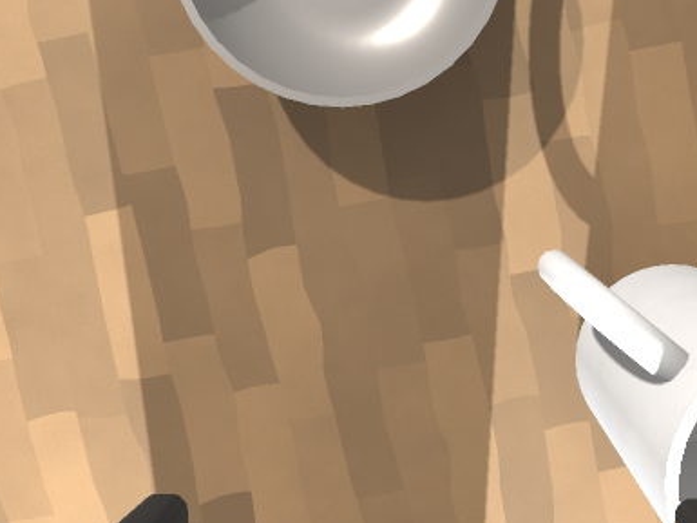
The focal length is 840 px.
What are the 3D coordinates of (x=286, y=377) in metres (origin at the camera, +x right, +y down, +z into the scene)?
(-0.022, 0.042, 0.309)

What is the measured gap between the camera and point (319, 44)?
0.285 m

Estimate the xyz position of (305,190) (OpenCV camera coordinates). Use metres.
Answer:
(-0.015, -0.025, 0.299)

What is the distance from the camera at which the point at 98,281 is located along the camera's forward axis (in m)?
0.310

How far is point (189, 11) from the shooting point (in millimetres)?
264

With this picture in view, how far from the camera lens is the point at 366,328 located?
30.4 centimetres

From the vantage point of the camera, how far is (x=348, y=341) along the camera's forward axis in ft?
1.002

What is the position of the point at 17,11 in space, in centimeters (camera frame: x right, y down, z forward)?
(-11.3, -8.6, 29.8)

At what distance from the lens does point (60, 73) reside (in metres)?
0.300

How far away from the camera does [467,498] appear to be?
31.0 centimetres

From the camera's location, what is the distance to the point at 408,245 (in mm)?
299

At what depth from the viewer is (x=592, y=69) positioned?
284 mm
